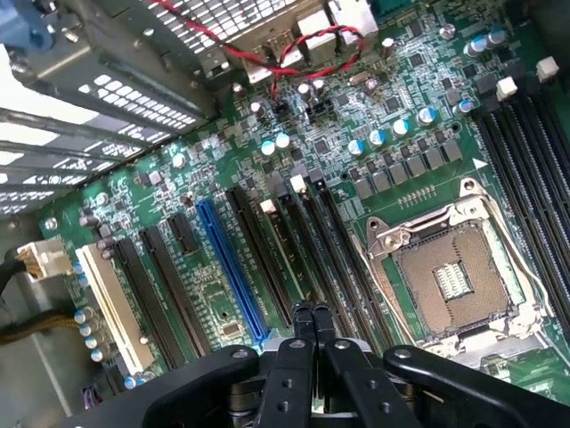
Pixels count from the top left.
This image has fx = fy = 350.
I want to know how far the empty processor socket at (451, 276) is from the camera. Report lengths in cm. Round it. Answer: 20 centimeters
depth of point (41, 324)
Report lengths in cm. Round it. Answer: 21 centimeters
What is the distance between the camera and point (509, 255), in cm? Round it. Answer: 19 centimeters
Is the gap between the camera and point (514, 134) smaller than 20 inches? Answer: Yes
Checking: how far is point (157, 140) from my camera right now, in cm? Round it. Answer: 21 centimeters
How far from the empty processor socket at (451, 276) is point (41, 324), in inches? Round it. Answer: 10 inches
